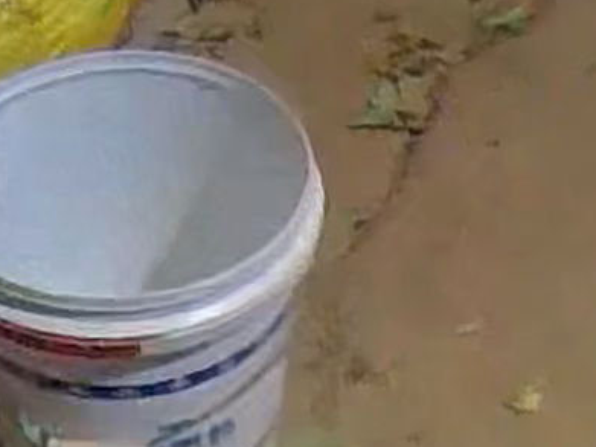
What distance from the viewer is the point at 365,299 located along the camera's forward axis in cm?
113.3

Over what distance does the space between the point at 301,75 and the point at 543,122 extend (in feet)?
0.960

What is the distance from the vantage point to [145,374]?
0.749 m

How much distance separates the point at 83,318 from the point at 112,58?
0.235m

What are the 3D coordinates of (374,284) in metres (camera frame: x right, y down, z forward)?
(0.072, 0.057, 1.147)

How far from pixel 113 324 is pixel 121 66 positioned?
0.236 m

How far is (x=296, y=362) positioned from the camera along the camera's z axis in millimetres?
961

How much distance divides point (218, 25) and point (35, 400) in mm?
631

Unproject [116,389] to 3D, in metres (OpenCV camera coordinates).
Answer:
(-0.113, 0.103, 0.759)

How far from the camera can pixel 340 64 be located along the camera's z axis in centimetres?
139.5

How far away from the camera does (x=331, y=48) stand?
1.432 meters

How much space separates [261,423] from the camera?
868 mm

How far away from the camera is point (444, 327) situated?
1.090 meters

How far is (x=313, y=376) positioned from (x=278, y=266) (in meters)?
0.241

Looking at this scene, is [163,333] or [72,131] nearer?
[163,333]

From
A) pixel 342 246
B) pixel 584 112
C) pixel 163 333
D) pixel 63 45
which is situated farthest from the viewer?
pixel 584 112

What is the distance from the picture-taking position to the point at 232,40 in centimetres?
132.9

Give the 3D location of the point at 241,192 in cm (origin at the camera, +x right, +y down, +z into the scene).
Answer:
(-4.4, -2.4, 94.2)

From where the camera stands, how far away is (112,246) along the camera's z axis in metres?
0.955

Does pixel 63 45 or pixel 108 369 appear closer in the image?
pixel 108 369

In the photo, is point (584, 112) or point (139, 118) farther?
point (584, 112)

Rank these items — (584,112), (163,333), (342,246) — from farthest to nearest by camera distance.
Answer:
1. (584,112)
2. (342,246)
3. (163,333)

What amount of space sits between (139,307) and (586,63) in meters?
0.729
